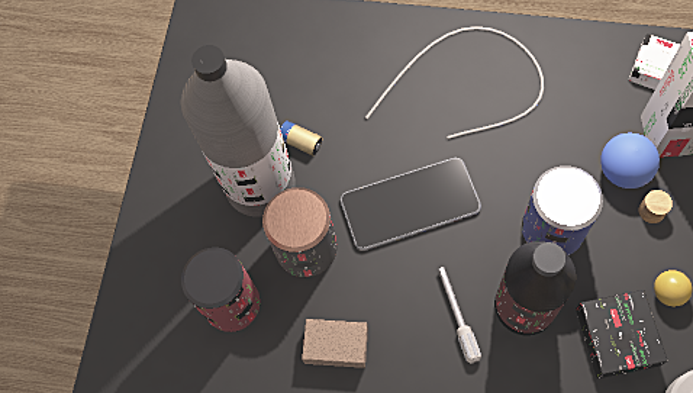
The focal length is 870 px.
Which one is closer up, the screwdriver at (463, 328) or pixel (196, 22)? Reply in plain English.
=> It looks like the screwdriver at (463, 328) is nearer.
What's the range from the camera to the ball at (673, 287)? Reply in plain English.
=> About 967 millimeters from the camera.
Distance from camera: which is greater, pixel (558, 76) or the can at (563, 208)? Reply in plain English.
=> Pixel (558, 76) is more distant.
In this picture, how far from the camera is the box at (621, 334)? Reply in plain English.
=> The depth is 961 millimeters.
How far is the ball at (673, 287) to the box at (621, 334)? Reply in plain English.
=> Best guess: 78 millimeters.
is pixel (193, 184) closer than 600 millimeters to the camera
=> No
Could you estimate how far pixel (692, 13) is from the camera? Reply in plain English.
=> It's about 1873 millimeters away.
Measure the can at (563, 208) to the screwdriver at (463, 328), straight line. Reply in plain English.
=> It comes to 178 millimeters.
